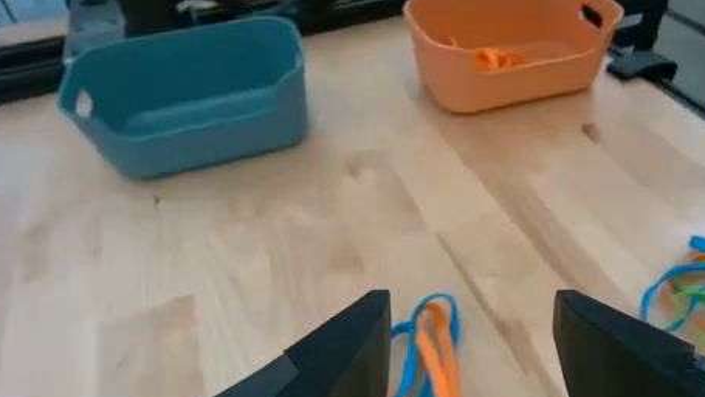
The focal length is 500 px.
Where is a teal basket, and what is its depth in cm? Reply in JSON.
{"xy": [183, 98], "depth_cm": 39.1}
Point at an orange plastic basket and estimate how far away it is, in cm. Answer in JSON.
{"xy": [510, 47], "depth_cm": 44.5}
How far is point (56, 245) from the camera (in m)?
0.303
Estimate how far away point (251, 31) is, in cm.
37.4
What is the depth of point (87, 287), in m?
0.280
